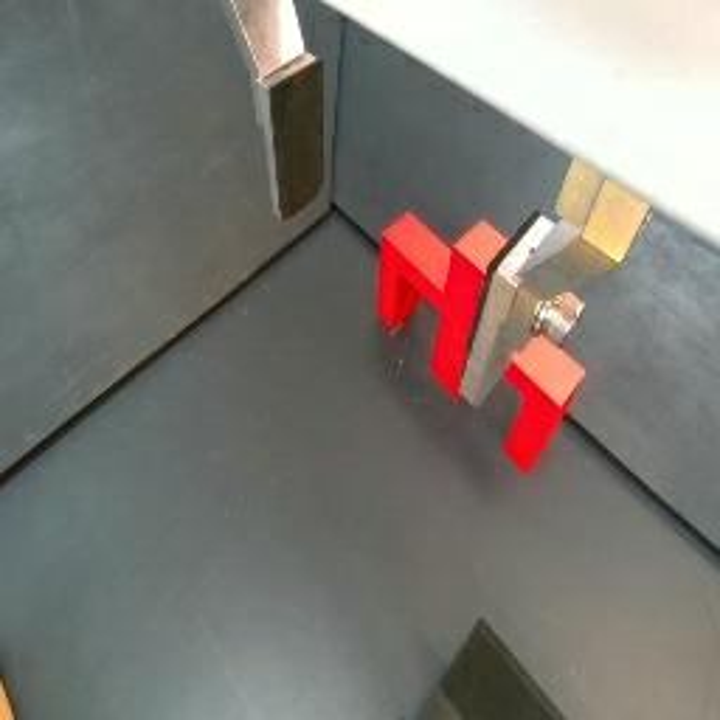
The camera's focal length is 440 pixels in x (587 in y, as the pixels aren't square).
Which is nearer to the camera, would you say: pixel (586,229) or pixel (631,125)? Pixel (631,125)
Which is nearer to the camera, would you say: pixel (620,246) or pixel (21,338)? Pixel (620,246)
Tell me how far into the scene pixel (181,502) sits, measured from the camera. 30.3 centimetres
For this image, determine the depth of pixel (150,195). 34.7 centimetres
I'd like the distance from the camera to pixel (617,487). 31.1 centimetres
